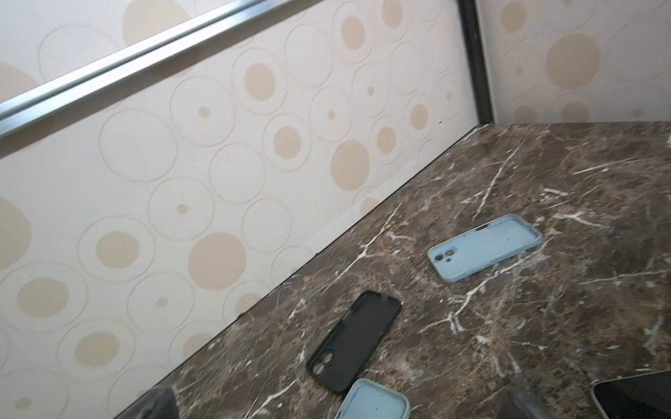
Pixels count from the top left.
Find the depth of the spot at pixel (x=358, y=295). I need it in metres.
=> 0.516 m
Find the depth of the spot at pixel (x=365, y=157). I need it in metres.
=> 0.739 m
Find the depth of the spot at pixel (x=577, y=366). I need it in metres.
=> 0.307 m
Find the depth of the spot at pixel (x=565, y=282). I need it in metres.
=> 0.384 m
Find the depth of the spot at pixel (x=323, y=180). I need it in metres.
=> 0.692 m
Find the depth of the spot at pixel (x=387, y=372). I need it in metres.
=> 0.385 m
